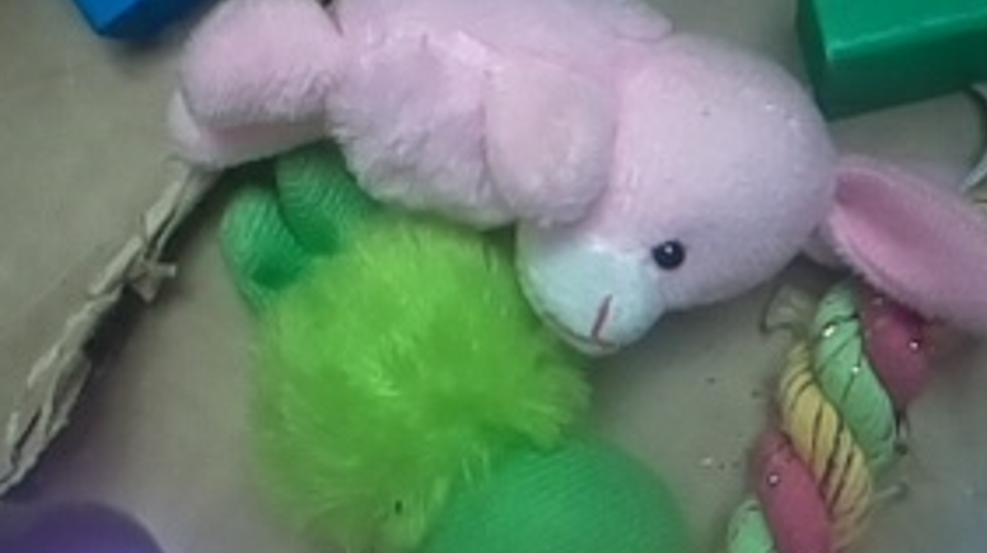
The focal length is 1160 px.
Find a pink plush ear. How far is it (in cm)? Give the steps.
Pixel: (950, 260)
Opposite edges: (913, 304), (964, 201)
Apparent size = sqrt((964 - 913)^2 + (304 - 201)^2) = 115 px
Actual size ≈ 1.4 cm
Depth = focal length * actual size / apparent size = 1160 * 1.4 / 115 = 14.1 cm
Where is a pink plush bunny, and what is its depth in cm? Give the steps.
Pixel: (491, 82)
Opposite edges: (551, 321), (686, 37)
Apparent size = sqrt((686 - 551)^2 + (321 - 37)^2) = 314 px
Actual size ≈ 3.5 cm
Depth = focal length * actual size / apparent size = 1160 * 3.5 / 314 = 12.9 cm
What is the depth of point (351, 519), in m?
0.14
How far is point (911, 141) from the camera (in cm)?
15.7
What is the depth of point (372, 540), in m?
0.14
